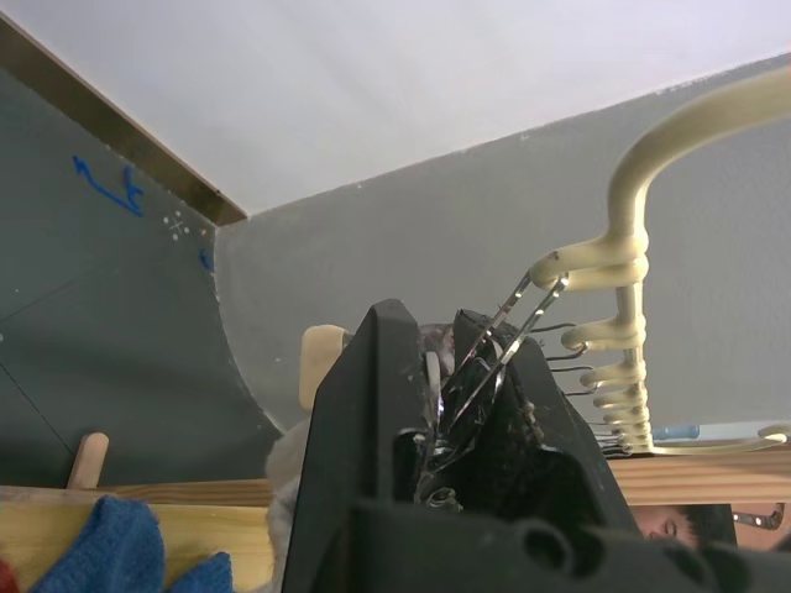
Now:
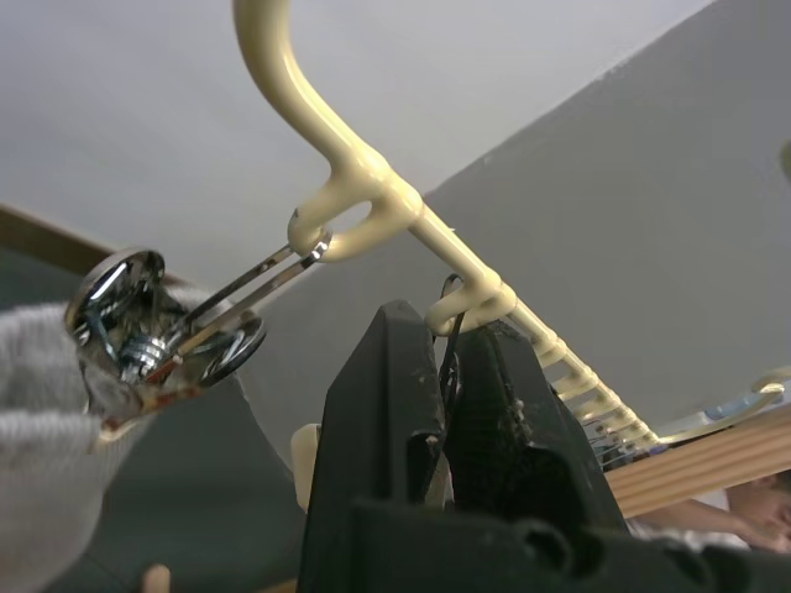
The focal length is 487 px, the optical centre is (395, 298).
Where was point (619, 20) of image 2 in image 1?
[699, 40]
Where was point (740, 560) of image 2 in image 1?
on the gripper
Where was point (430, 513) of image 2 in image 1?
on the gripper
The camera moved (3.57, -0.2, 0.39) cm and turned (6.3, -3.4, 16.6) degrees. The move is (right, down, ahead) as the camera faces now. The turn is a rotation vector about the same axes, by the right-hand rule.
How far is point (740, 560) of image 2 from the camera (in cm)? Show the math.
Match in image 1: it moves with the camera, so can't triangulate
Depth by eye ≈ 5.1 cm
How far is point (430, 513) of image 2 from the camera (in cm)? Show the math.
Match in image 1: it moves with the camera, so can't triangulate
Depth by eye ≈ 5.2 cm
